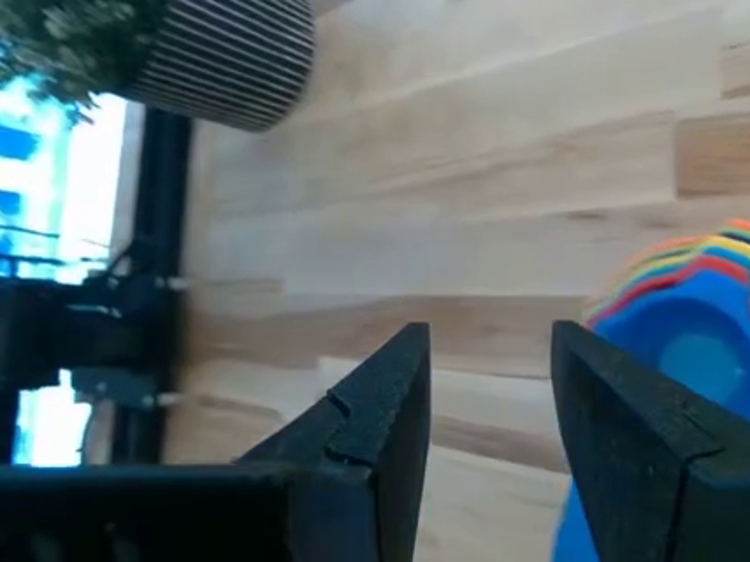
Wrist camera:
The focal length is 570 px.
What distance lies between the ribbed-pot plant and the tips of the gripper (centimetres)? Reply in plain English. Measured from the fingertips, the ribbed-pot plant is 35.8cm away.
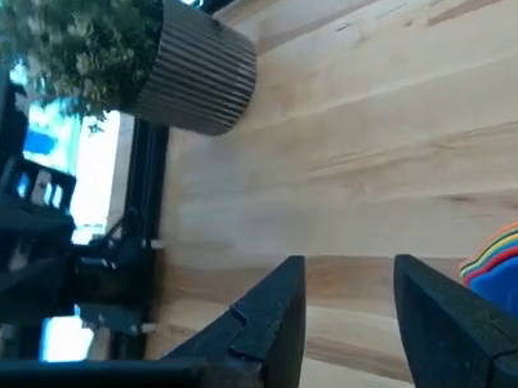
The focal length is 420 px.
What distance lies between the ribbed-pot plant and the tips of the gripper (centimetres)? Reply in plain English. Measured from the fingertips, the ribbed-pot plant is 34.0cm away.
